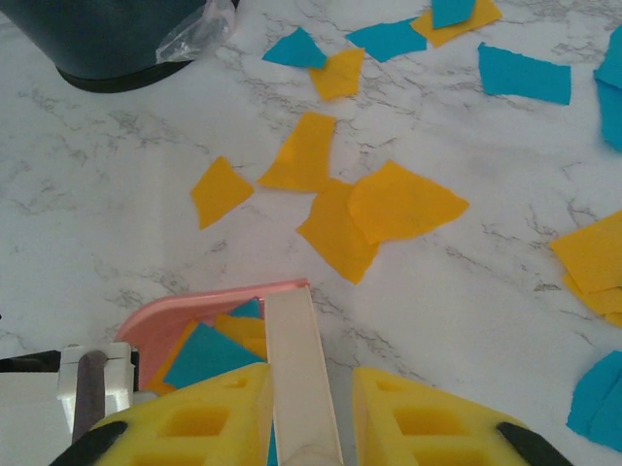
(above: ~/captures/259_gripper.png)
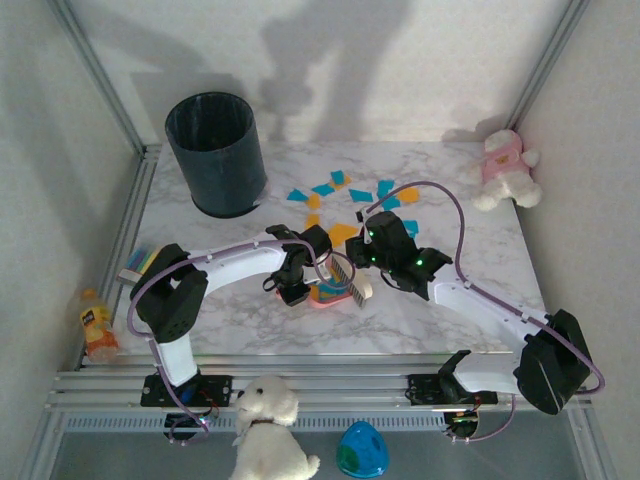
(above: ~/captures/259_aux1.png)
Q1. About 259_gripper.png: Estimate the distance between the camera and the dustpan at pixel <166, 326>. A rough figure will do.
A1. 26 centimeters

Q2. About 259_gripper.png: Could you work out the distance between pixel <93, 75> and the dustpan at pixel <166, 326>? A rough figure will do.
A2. 28 centimeters

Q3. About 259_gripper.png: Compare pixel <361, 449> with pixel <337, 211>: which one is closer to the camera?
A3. pixel <361, 449>

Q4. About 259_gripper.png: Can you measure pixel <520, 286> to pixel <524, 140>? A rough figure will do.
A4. 11 centimeters

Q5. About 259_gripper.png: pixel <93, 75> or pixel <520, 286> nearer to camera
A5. pixel <520, 286>

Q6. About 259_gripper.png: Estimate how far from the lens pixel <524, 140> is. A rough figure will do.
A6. 27 centimeters

